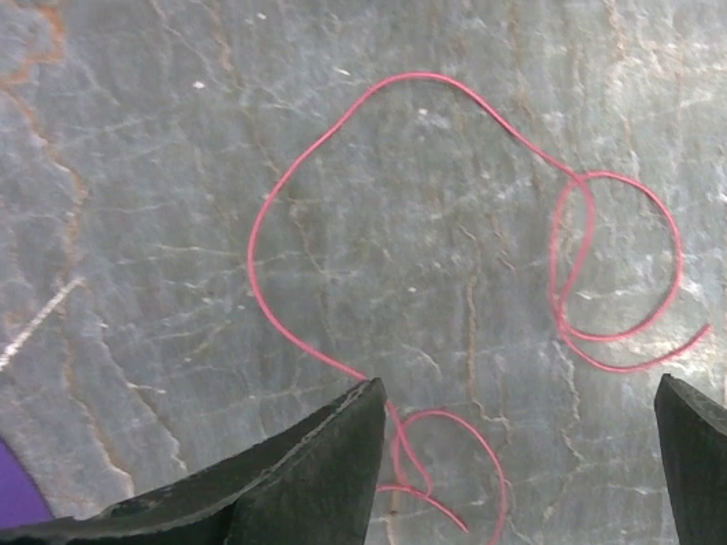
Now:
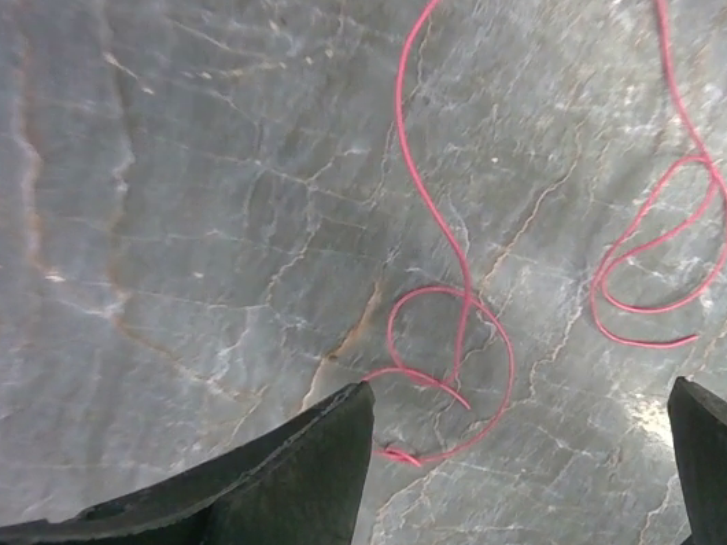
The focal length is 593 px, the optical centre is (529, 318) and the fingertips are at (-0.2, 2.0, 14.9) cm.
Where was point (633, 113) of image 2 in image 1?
[497, 181]
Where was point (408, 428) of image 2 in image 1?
[493, 543]
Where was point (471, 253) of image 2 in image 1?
[444, 371]
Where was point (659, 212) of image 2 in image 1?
[581, 241]
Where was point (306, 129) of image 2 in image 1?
[268, 354]
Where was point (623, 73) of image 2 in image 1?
[466, 158]
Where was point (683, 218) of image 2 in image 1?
[609, 231]
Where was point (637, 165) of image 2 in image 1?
[532, 217]
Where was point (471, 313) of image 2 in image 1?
[477, 419]
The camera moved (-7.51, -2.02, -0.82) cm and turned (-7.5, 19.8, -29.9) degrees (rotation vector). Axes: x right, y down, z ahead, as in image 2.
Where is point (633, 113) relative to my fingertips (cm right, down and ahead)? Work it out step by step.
In image 1: (497, 181)
Lens distortion: small
With the camera's turn undone = (497, 181) rotated by (7.5, -19.8, 29.9) degrees = (388, 35)
Parallax in x = 388 - 633 = -245 px
Pixels from centre = 388 - 529 = -141 px
Depth = (focal length · move right - pixels from centre · move ahead) / parallax = (593 · (-7.51) - (-141) · (-0.82)) / (-245) = (-4453.43 - 115.62) / (-245) = -4569.05 / (-245) = 18.6 cm
Right of the camera = (x - centre x) · depth / focal length = (633 - 529) · 18.6 / 593 = 3.3 cm
Down from the camera = (y - centre y) · depth / focal length = (113 - 318) · 18.6 / 593 = -6.4 cm
Offset = (right, down, depth) - fingertips = (3.3, -6.4, 18.6) - (-0.2, 2.0, 14.9) = (3.5, -8.4, 3.7) cm
Between the fingers? no
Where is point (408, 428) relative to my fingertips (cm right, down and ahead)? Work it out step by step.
In image 1: (493, 543)
Lens distortion: small
With the camera's turn undone = (493, 543) rotated by (7.5, -19.8, 29.9) degrees = (188, 375)
Parallax in x = 188 - 408 = -220 px
Pixels from centre = 188 - 529 = -341 px
Depth = (focal length · move right - pixels from centre · move ahead) / parallax = (593 · (-7.51) - (-341) · (-0.82)) / (-220) = (-4453.43 - 279.62) / (-220) = -4733.05 / (-220) = 21.5 cm
Right of the camera = (x - centre x) · depth / focal length = (408 - 529) · 21.5 / 593 = -4.4 cm
Down from the camera = (y - centre y) · depth / focal length = (428 - 318) · 21.5 / 593 = 4.0 cm
Offset = (right, down, depth) - fingertips = (-4.4, 4.0, 21.5) - (-0.2, 2.0, 14.9) = (-4.2, 2.0, 6.6) cm
Between the fingers? no
